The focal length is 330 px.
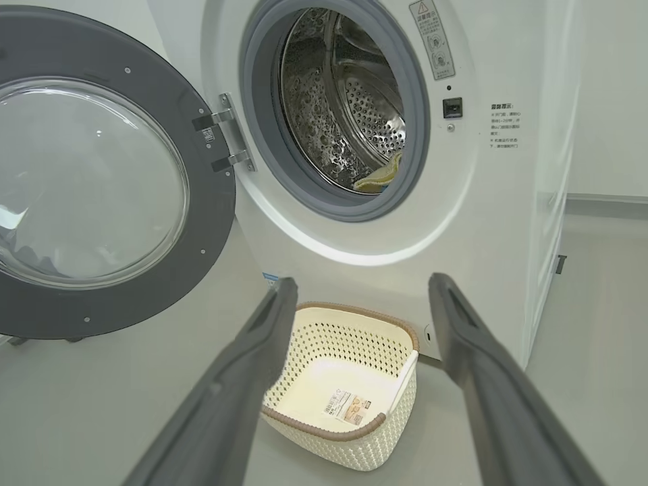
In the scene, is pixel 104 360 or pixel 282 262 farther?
pixel 104 360

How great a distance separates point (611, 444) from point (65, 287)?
81.2cm

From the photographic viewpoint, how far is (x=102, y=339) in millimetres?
1021

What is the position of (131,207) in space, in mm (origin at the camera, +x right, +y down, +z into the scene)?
(-282, -53, 526)

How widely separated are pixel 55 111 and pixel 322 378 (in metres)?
0.59

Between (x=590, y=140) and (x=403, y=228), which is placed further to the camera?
(x=590, y=140)

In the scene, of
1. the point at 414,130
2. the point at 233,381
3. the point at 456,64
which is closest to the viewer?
the point at 233,381

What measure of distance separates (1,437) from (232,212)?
752 mm

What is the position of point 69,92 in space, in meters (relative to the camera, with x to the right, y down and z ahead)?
(-0.314, -0.187, 0.439)

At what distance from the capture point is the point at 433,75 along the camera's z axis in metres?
0.35

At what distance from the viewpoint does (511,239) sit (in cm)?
37.8

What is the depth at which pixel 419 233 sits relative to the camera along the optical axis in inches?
19.02

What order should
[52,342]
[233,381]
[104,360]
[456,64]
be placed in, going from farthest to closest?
1. [52,342]
2. [104,360]
3. [456,64]
4. [233,381]

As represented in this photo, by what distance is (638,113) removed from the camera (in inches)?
26.96

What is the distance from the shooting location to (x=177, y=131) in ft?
1.77

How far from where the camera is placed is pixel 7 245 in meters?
0.45

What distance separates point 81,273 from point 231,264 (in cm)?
68.0

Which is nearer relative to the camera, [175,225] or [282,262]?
[175,225]

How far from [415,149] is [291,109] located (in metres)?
0.31

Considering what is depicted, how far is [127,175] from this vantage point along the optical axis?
50.8cm

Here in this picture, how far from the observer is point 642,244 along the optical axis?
0.73 meters

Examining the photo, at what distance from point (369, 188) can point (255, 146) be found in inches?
9.10

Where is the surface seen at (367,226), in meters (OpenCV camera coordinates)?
(0.073, -0.028, 0.547)
